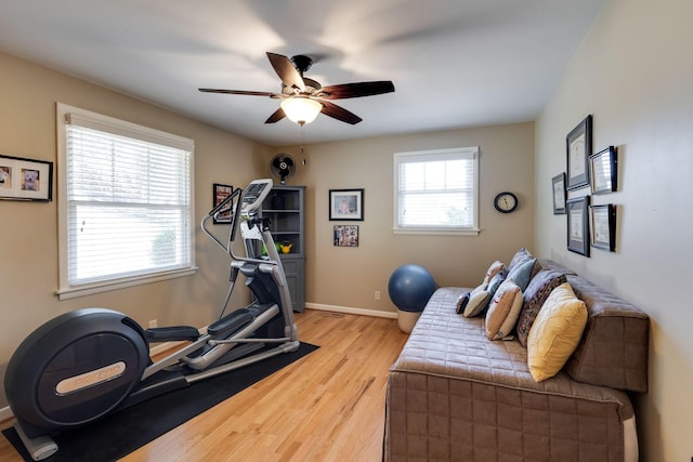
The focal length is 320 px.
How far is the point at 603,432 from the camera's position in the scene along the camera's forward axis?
4.42 ft

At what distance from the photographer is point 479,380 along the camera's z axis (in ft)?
4.99

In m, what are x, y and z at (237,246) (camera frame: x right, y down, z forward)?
(-1.49, 0.21, 4.36)

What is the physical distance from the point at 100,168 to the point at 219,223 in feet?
4.46

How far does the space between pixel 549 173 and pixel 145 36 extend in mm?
3349

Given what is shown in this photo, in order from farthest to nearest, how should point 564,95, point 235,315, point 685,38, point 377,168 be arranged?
point 377,168 → point 235,315 → point 564,95 → point 685,38

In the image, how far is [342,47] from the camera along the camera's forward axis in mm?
2102

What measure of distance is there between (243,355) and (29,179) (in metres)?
2.15

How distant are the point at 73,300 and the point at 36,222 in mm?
665

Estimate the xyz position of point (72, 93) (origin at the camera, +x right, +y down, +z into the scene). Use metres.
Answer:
(-2.18, -1.09, 2.53)

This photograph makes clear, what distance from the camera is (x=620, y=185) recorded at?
1.51 metres

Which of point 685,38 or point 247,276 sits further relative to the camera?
point 247,276

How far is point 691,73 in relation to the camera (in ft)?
3.35

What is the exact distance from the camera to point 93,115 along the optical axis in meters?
2.64

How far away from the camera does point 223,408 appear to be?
2.28m

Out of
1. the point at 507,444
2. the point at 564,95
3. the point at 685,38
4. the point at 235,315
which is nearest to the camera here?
the point at 685,38

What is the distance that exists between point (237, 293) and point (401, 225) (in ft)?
7.76

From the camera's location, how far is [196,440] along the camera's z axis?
1945 millimetres

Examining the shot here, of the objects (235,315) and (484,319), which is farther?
(235,315)

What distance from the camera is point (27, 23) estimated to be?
1854 mm

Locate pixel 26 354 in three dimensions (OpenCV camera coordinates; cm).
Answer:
(-183, 71, 182)

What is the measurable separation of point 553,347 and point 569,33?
6.08 ft
